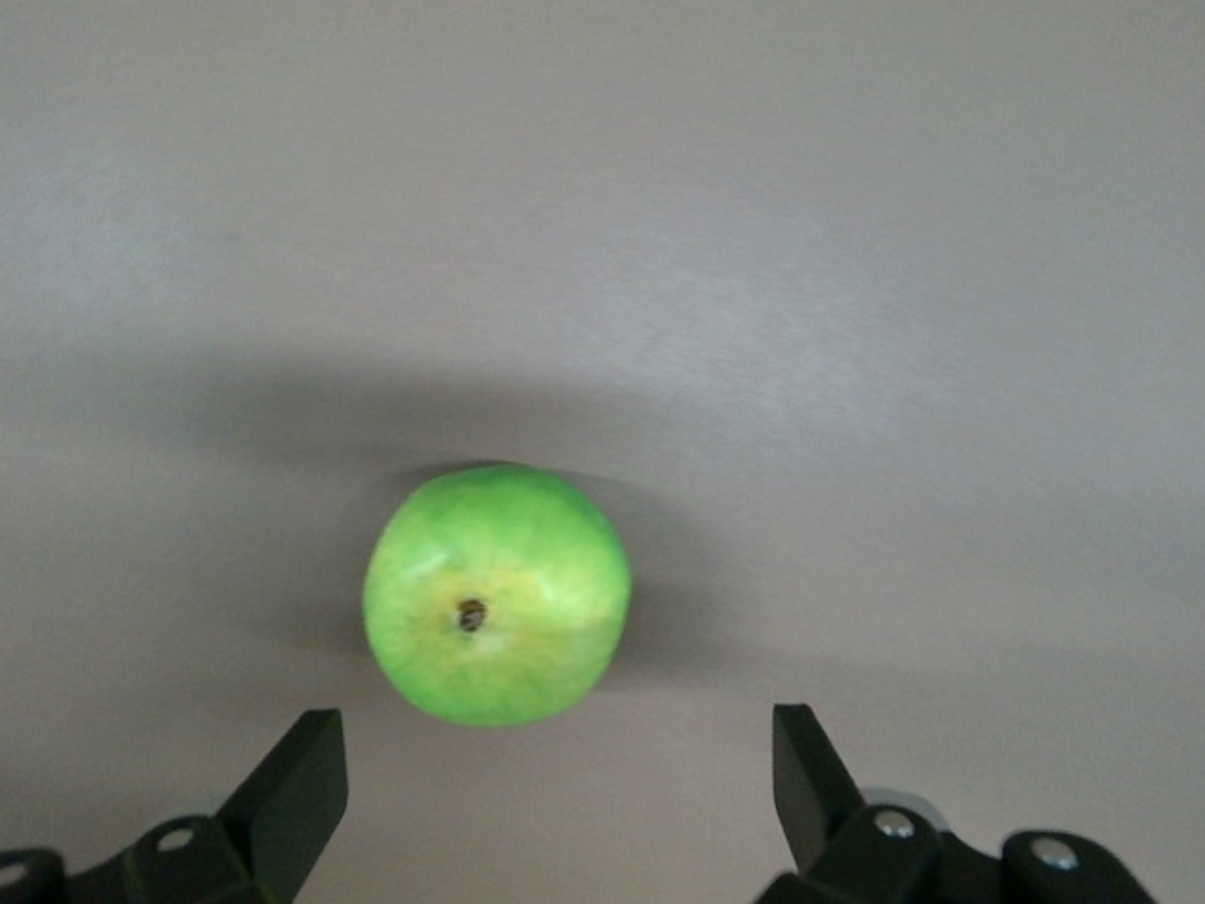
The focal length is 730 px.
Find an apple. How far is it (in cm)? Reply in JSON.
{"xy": [499, 575], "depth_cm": 19.6}
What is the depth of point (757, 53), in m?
0.239
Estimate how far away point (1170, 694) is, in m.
0.268
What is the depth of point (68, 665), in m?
0.258
